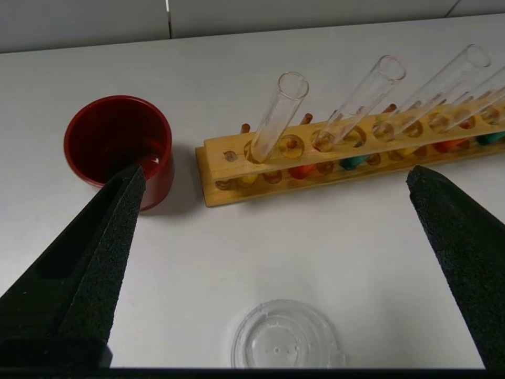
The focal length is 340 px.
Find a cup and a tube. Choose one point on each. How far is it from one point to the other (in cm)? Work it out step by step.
Cup: at (117, 135), depth: about 31.6 cm
Tube: at (386, 74), depth: about 20.4 cm
Difference across the image: about 20.6 cm
Depth difference = 31.6 - 20.4 = 11.2 cm
Straight-line distance = sqrt(difference across the image^2 + depth difference^2) = sqrt(20.6^2 + 11.2^2) = 23.4 cm
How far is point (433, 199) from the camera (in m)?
0.11
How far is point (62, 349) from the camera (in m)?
0.06
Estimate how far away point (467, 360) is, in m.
0.33
